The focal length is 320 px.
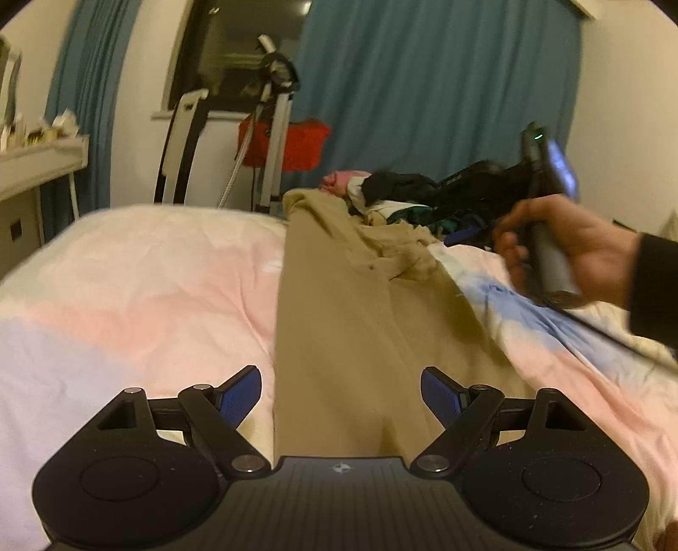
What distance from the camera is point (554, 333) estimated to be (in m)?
0.418

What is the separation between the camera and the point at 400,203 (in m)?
1.180

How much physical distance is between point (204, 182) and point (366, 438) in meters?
1.584

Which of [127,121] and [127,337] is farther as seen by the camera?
[127,121]

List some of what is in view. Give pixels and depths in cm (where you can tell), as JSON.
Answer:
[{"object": "white desk", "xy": [38, 165]}, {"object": "garment steamer stand", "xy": [276, 129], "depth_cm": 87.9}]

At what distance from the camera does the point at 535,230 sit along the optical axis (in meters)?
0.227

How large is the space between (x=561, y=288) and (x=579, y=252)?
35mm

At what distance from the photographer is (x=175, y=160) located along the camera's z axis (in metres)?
0.947

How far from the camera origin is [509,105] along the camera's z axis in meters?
1.424

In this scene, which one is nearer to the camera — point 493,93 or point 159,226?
point 159,226

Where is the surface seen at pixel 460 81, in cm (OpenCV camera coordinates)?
(63.4, -115.1, 132.1)

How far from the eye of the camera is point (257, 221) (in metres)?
0.511

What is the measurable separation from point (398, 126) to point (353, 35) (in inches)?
21.03

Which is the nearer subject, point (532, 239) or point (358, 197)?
point (532, 239)

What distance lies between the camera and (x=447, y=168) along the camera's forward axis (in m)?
1.568

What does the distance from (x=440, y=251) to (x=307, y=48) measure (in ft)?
3.910

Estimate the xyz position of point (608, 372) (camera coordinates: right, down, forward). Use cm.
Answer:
(40.0, 11.2, 34.2)

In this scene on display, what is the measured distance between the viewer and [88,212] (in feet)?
4.045
